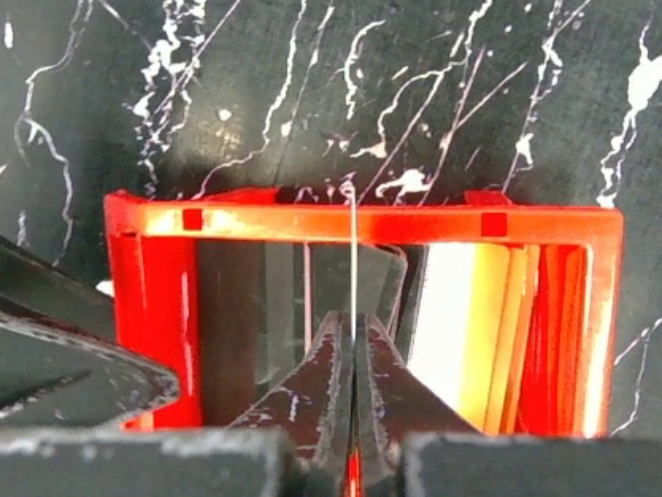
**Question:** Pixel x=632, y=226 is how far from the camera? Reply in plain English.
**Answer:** It's roughly 24.0 cm from the lens.

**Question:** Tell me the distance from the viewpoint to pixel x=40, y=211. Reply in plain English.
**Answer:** Depth: 28.5 cm.

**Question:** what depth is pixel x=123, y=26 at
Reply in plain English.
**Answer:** Its depth is about 26.4 cm.

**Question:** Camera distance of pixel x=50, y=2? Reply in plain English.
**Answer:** Around 26.8 cm.

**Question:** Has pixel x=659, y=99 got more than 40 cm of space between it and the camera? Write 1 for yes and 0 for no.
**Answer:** 0

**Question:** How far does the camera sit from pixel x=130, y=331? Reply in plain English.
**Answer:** It's 23.3 cm away.

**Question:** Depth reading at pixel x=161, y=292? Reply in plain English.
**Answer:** 24.1 cm or so.

